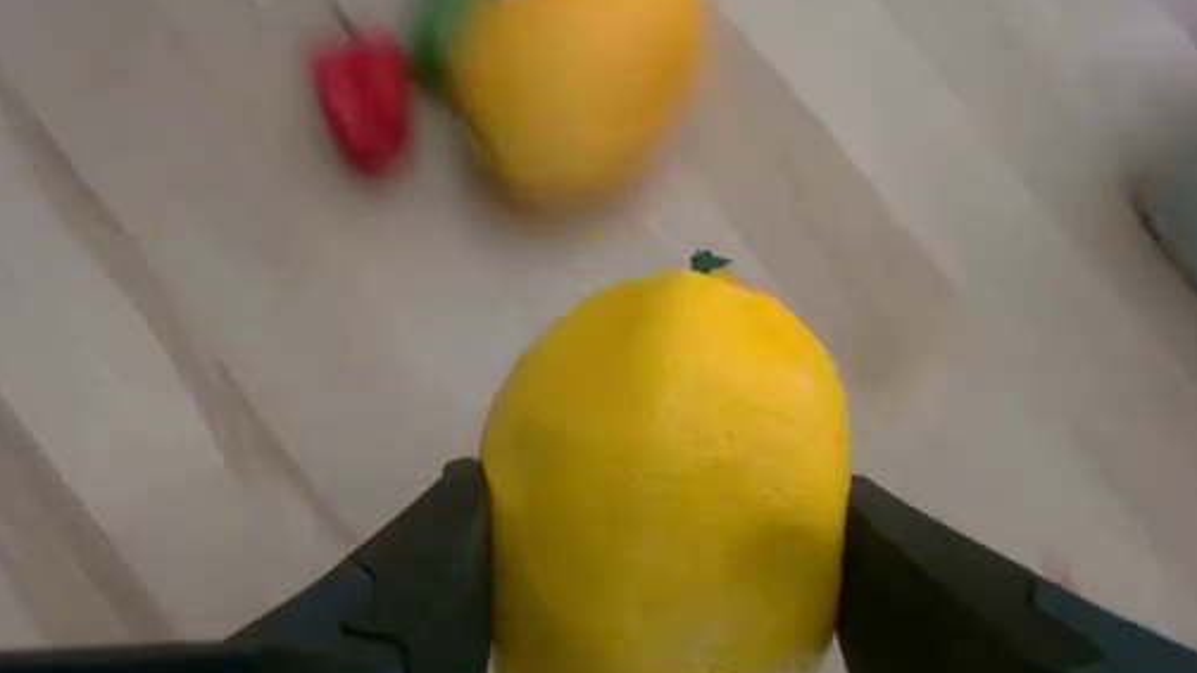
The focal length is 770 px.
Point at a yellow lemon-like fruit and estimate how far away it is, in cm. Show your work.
Pixel: (665, 436)
Edge pixels: (494, 530), (843, 506)
Apparent span = sqrt((843 - 494)^2 + (530 - 506)^2) = 350 px
True span ≈ 4.1 cm
Depth = focal length * true span / apparent span = 770 * 4.1 / 350 = 9.0 cm
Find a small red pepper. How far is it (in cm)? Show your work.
Pixel: (358, 65)
Edge pixels: (318, 97), (407, 86)
Apparent span = sqrt((407 - 318)^2 + (97 - 86)^2) = 90 px
True span ≈ 2.3 cm
Depth = focal length * true span / apparent span = 770 * 2.3 / 90 = 19.7 cm
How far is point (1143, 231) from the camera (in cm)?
25.9
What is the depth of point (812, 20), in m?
0.254
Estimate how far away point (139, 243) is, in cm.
20.8
